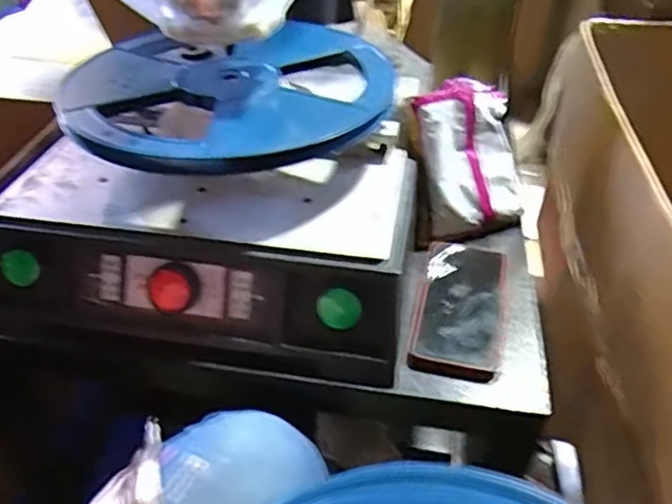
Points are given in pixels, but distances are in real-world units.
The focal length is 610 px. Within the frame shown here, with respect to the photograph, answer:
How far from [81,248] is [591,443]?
0.538 metres

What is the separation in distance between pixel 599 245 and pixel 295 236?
331 millimetres

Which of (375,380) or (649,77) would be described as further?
(649,77)

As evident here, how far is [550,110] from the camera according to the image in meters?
0.959

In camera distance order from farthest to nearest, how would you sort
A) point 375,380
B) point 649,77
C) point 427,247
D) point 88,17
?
1. point 88,17
2. point 649,77
3. point 427,247
4. point 375,380

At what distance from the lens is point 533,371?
19.89 inches

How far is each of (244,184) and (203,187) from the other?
0.038m

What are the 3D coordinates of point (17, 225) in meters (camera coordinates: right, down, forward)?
(-0.282, -0.023, 0.530)

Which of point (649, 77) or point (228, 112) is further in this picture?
point (649, 77)

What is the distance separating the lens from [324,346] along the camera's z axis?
510 millimetres

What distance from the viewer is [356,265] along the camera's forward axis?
494 mm

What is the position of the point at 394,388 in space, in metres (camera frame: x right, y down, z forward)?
(0.048, 0.112, 0.503)

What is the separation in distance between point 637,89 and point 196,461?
81.7 centimetres

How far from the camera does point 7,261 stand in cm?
55.0

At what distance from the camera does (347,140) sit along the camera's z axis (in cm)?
51.9

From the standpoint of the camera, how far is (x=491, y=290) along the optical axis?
0.574 meters

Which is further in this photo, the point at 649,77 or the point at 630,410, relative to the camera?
the point at 649,77

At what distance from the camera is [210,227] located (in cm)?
51.9

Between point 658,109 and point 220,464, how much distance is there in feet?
2.727

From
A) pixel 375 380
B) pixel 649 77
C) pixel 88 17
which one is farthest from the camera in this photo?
pixel 88 17

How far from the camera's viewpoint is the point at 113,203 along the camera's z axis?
1.801 feet

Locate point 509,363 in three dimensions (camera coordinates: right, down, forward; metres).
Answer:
(0.144, 0.092, 0.514)

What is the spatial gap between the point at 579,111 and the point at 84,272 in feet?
2.419
